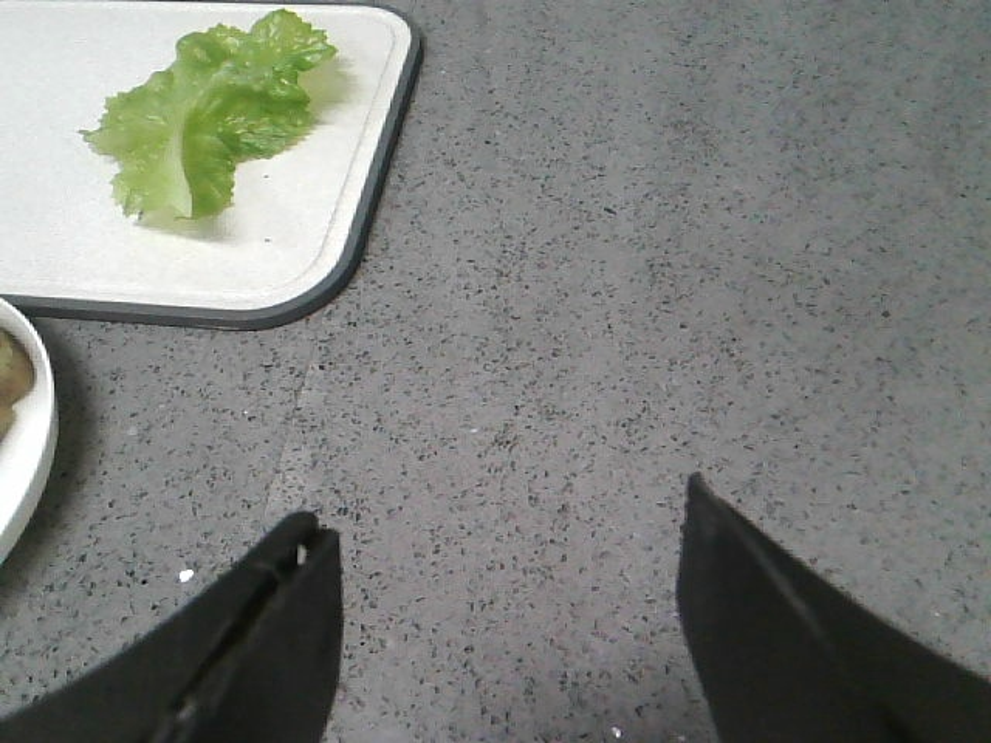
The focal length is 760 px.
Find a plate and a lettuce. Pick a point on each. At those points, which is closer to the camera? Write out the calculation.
Plate: pixel (28, 441), depth ≈ 29.5 cm
Lettuce: pixel (228, 104), depth ≈ 38.9 cm
Depths: 29.5 < 38.9
Closer: plate
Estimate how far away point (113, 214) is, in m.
0.371
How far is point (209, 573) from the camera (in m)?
0.267
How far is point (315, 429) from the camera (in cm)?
30.0
